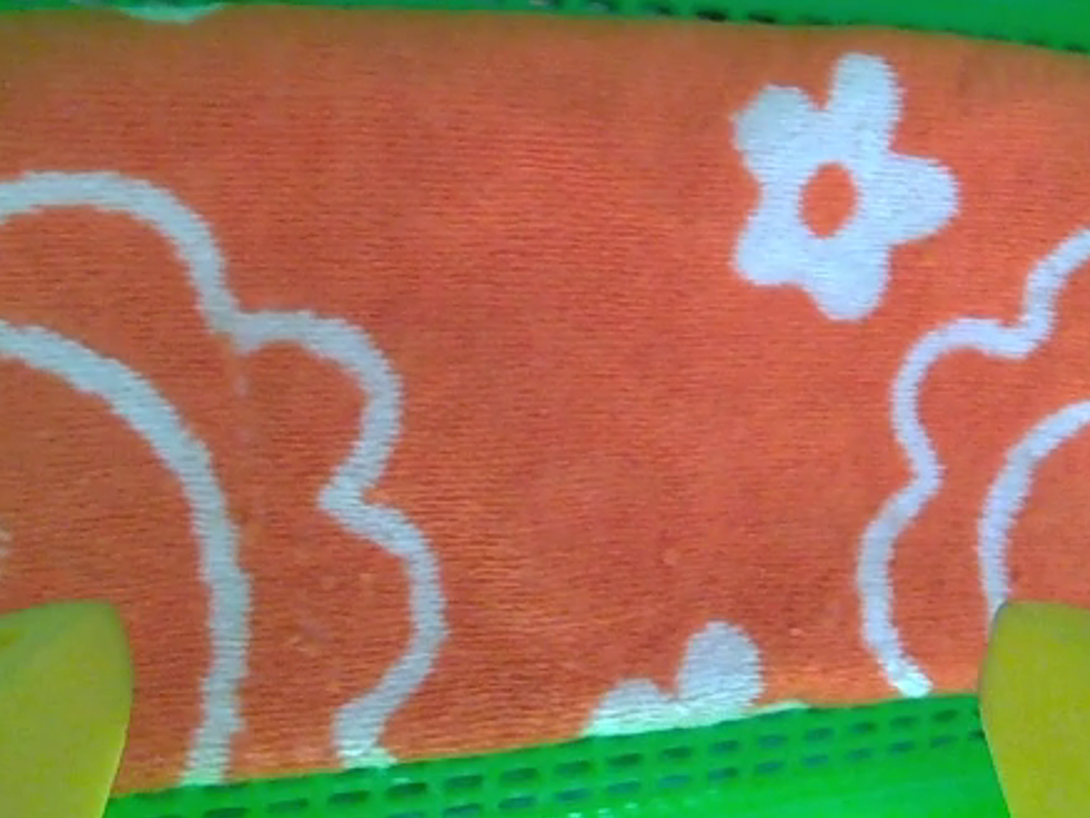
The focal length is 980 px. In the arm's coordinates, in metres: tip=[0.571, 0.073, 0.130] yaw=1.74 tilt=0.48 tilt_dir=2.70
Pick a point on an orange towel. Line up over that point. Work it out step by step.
Orange towel: at (554, 390)
Going straight down, the gripper lands at: (421, 469)
Gap right in the picture ≈ 0.024 m
Gap up in the picture ≈ 0.012 m
Picture right, in the arm's axes = (cos(yaw), sin(yaw)) = (cos(1.74), sin(1.74)) = (-0.168, 0.986)
Picture up, in the arm's axes = (-sin(yaw), cos(yaw)) = (-0.986, -0.168)
Move = gap right * picture right + gap up * picture up = 0.024 * (-0.168, 0.986) + 0.012 * (-0.986, -0.168) = (-0.016, 0.022) m
Goal = tip + move = (0.571, 0.073) + (-0.016, 0.022) = (0.555, 0.095) m
Distance to move = sqrt((-0.016)^2 + 0.022^2) = 0.027 m
Already lined up (within 0.02 m)? 0.027 >= 0.02, so no
